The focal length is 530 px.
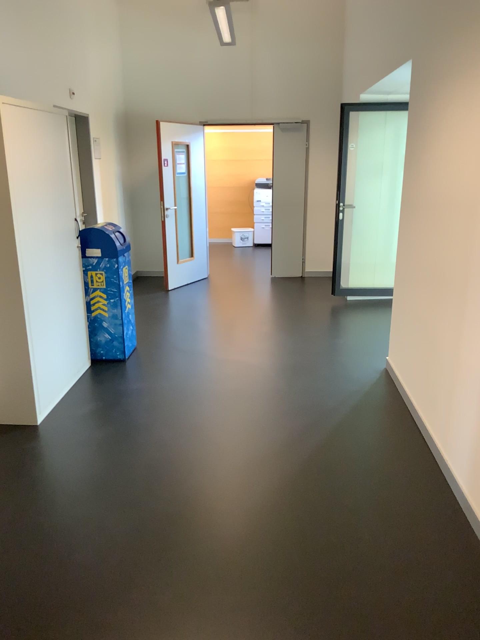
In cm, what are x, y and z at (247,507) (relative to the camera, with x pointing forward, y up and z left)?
(247, -88, -3)

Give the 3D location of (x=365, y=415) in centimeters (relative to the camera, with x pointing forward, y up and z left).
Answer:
(335, -61, -78)

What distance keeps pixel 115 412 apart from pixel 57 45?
3.32m

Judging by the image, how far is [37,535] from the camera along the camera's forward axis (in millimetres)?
2314

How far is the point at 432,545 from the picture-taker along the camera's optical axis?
2232 millimetres

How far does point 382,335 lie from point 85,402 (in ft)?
8.85

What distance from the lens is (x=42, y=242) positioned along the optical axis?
331 cm

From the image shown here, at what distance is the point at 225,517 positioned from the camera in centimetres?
241

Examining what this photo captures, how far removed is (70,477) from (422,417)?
1954mm

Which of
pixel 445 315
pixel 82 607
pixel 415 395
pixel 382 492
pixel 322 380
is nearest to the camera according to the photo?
pixel 82 607

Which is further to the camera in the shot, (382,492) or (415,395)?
(415,395)

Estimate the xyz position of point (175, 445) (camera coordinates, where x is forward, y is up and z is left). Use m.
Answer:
(3.02, -0.72, 0.38)

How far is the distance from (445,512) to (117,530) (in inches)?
58.4

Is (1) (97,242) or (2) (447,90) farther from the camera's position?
(1) (97,242)

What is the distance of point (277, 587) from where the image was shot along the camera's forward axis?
201 centimetres

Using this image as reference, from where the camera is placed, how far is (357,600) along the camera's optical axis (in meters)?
1.96

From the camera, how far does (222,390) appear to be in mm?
3748

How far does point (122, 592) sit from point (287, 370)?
233 centimetres

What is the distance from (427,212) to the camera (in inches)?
120

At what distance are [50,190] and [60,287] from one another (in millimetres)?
653

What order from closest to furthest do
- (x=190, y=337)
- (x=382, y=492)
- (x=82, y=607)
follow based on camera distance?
1. (x=82, y=607)
2. (x=382, y=492)
3. (x=190, y=337)

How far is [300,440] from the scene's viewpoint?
120 inches

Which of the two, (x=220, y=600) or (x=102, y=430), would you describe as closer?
(x=220, y=600)
